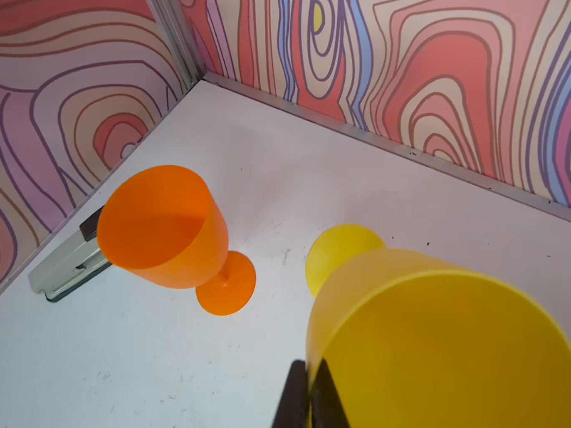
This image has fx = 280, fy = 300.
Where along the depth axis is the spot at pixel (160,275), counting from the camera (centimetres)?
20.6

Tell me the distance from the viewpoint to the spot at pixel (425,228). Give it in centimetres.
35.7

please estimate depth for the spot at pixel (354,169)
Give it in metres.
0.412

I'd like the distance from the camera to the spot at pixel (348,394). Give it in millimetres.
126

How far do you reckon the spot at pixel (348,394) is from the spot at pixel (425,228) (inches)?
11.2

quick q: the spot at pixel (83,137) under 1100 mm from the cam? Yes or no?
Yes

